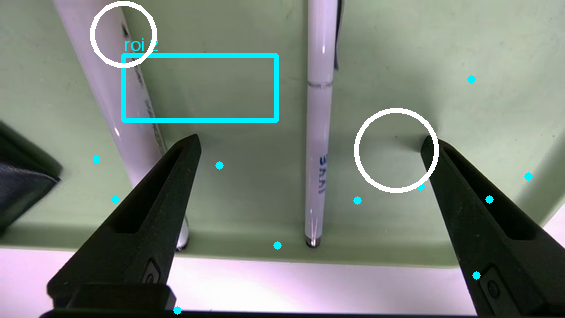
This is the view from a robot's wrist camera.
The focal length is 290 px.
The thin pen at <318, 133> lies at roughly 4.6 inches from the camera.
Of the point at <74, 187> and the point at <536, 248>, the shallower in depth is the point at <536, 248>.
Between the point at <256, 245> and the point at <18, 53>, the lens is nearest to the point at <18, 53>.
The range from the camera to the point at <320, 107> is 4.3 inches.
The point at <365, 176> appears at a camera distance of 5.3 inches.
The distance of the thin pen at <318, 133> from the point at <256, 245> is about 3.1 inches.
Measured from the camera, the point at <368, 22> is 3.8 inches away.
